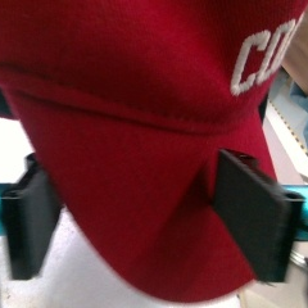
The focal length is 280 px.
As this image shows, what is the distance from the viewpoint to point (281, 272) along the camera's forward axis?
0.257 feet

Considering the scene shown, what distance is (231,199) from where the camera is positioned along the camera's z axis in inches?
3.81

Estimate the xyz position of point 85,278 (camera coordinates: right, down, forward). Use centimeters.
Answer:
(-4.6, 8.2, 17.9)

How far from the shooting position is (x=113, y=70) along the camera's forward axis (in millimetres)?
95

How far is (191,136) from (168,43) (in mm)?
41

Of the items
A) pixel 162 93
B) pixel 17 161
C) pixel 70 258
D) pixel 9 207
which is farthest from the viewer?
pixel 17 161

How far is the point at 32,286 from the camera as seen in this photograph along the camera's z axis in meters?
0.157

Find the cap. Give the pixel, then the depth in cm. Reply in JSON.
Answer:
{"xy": [127, 96], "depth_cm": 10.3}

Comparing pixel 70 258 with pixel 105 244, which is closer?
pixel 105 244

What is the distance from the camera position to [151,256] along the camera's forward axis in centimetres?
12.4

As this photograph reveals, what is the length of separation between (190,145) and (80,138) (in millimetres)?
48

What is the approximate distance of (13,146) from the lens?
240mm

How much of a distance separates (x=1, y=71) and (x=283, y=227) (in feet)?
0.317

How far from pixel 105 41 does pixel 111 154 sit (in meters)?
0.042

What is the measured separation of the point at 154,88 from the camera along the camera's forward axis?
10.4 centimetres

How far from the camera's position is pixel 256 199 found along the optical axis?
0.278 feet

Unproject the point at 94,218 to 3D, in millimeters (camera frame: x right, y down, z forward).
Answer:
(-21, 22, 94)

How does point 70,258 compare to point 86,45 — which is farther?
point 70,258
